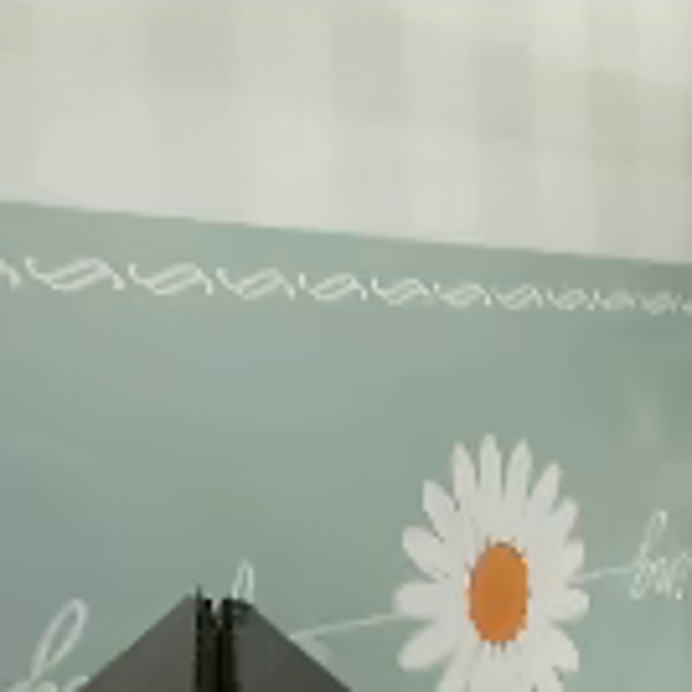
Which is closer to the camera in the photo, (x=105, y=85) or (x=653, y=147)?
(x=105, y=85)

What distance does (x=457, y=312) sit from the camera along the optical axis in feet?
1.511

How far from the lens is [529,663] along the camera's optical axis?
18.77 inches

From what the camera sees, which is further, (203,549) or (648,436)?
(648,436)

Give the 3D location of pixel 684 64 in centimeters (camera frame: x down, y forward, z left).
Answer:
(-12.5, 58.5, -15.1)

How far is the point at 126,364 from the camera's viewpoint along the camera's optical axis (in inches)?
13.91

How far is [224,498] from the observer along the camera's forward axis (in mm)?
375

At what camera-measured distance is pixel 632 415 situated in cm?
53.9

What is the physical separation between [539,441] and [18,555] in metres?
0.234

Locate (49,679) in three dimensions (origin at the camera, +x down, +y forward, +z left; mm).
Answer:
(90, 325, 80)

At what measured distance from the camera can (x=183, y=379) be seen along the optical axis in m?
0.367

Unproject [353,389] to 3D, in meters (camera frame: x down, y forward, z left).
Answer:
(0.015, 0.419, -0.003)

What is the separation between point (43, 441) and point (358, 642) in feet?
0.456

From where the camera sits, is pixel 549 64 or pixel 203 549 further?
pixel 549 64

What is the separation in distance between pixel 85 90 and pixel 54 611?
146 millimetres

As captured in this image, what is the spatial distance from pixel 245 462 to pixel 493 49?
199 mm

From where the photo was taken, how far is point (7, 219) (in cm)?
32.9

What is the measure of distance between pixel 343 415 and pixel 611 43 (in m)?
0.226

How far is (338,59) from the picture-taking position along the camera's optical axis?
0.424m

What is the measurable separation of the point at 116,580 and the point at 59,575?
19 mm

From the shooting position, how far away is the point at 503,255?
1.583 feet
